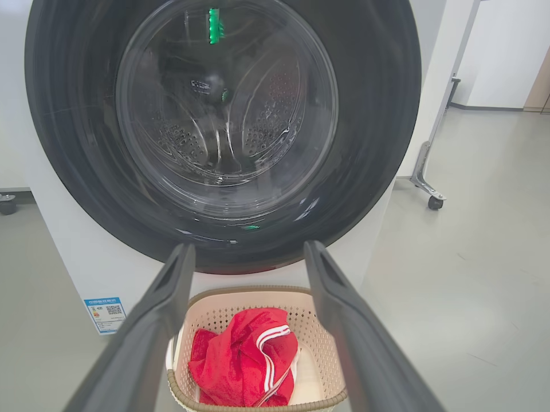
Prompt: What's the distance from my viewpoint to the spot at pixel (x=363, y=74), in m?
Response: roughly 0.347 m

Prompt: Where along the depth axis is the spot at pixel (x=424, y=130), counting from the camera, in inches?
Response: roughly 43.3 in

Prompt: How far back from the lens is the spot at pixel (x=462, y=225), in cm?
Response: roughly 104.4 cm

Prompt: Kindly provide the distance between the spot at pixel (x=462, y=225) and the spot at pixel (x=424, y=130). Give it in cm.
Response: roughly 36.6 cm

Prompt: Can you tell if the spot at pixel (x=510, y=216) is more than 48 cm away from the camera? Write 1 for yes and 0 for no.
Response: 1

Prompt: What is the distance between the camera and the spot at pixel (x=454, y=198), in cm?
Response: roughly 121.9 cm

